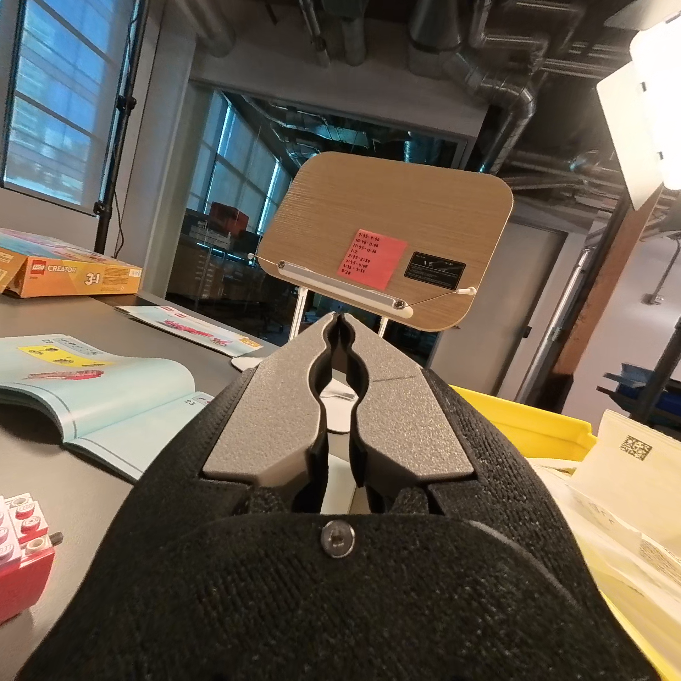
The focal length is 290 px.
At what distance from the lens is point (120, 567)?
0.050 metres

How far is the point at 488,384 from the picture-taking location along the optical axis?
383.8cm

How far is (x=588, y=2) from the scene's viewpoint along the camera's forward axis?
184.8 centimetres

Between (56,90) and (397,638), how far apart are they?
3951 millimetres

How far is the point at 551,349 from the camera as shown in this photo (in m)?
2.517

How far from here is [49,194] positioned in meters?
2.548

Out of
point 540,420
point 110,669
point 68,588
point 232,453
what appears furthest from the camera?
point 540,420

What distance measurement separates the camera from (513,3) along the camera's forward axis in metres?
1.908

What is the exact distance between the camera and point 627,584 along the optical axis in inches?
4.65

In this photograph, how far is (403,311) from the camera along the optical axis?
1.186ft

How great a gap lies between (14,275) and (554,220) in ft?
14.690

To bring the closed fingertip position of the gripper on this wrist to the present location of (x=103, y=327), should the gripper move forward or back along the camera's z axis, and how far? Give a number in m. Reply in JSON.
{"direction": "forward", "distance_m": 0.250}

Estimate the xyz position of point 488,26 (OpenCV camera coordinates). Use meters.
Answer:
(1.072, -2.268, 2.063)

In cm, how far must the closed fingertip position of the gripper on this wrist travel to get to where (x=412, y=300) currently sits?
24.4

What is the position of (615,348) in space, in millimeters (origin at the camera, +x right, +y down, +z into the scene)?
(3736, 108, 3875)

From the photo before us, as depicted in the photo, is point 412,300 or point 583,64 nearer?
point 412,300

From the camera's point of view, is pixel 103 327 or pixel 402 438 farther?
pixel 103 327

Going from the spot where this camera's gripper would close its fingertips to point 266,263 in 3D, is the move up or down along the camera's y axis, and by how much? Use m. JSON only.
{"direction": "up", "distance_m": 0.111}

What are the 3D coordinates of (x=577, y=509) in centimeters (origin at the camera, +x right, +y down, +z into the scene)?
(14.1, 10.1, 17.1)

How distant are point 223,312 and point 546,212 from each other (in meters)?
4.294

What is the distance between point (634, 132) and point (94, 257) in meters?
0.986

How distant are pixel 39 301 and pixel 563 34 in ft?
10.842

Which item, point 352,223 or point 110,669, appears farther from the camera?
point 352,223

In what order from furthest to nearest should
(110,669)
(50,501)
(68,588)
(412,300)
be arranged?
(412,300)
(50,501)
(68,588)
(110,669)

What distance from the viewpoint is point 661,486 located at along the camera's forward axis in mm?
160

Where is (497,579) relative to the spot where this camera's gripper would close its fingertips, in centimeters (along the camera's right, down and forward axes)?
(2.5, 5.1, -10.8)

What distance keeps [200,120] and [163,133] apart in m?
0.467
